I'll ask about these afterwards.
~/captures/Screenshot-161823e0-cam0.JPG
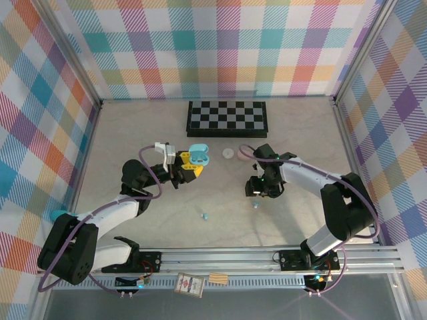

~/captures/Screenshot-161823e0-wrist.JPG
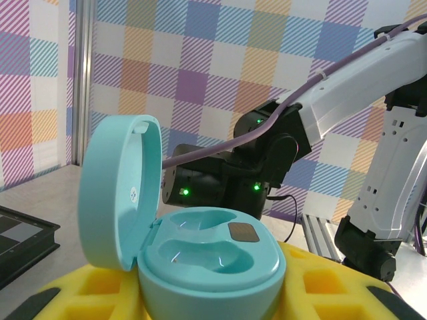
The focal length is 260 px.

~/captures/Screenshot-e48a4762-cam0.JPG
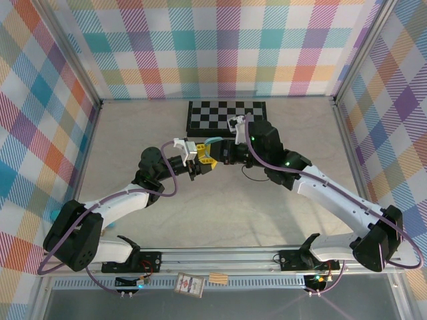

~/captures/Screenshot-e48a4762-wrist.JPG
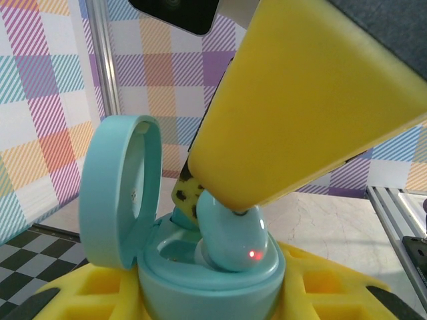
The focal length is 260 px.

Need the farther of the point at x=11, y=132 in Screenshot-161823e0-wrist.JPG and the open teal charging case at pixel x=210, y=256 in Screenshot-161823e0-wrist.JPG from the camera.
The point at x=11, y=132 in Screenshot-161823e0-wrist.JPG
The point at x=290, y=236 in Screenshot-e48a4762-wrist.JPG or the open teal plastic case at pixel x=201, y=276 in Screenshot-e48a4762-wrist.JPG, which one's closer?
The open teal plastic case at pixel x=201, y=276 in Screenshot-e48a4762-wrist.JPG
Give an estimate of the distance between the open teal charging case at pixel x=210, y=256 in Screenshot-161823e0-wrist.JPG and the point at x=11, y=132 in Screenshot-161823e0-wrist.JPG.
72.6 cm
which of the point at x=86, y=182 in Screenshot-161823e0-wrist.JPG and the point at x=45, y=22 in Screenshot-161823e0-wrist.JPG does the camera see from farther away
The point at x=45, y=22 in Screenshot-161823e0-wrist.JPG
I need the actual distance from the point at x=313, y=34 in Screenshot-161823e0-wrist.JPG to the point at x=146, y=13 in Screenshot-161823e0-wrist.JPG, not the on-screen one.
45.3 cm
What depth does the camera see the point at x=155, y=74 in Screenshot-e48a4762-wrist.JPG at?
74.6 cm
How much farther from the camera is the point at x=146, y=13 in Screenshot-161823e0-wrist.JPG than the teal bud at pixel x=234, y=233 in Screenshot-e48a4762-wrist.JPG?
66.4 cm
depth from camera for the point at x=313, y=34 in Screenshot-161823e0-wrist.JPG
66.0 cm
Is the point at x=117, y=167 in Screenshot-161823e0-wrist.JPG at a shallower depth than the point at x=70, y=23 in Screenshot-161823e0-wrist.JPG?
Yes
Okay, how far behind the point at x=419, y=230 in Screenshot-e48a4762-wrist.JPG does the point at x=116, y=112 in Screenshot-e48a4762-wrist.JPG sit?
29.9 cm
